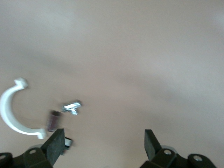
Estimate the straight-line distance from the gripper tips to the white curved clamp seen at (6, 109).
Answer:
40.2 centimetres away.
